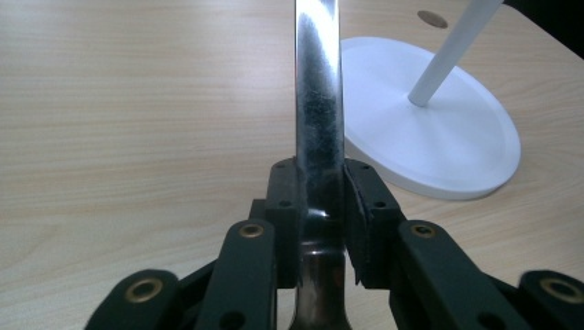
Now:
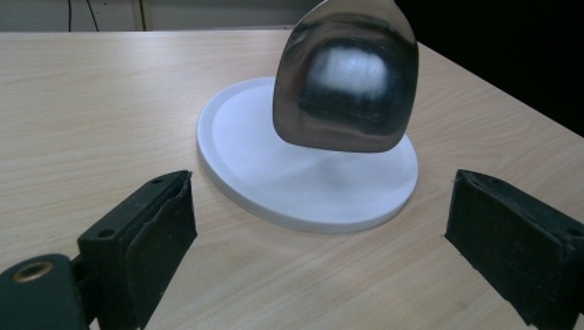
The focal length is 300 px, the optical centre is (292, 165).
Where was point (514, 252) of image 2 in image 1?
on the gripper
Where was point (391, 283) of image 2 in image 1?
[480, 253]
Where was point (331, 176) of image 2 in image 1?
[433, 144]
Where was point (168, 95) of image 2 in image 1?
[282, 40]
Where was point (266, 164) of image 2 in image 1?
[374, 121]
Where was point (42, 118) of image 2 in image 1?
[179, 44]
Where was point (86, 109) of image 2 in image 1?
[213, 41]
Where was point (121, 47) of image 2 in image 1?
out of view
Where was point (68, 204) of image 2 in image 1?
[205, 122]
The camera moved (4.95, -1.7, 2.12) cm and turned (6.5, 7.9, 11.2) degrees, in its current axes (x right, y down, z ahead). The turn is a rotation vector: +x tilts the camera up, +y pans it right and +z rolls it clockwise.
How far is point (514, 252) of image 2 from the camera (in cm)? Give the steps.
Match in image 1: it moves with the camera, so can't triangulate
Depth ≈ 6.8 cm
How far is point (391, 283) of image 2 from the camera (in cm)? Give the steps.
Match in image 1: (480, 253)
Lens distortion: small
Corrected for the turn = (480, 253) rotated by (-6.5, -7.9, -11.2) degrees = (447, 250)
Shift in x = 447 - 391 = 56 px
Pixels from centre = 447 - 292 = 155 px
Depth = (focal length · move right - pixels from centre · move ahead) / shift = (300 · 4.95 - 155 · 2.12) / 56 = (1485 - 328.6) / 56 = 1156.4 / 56 = 20.7 cm
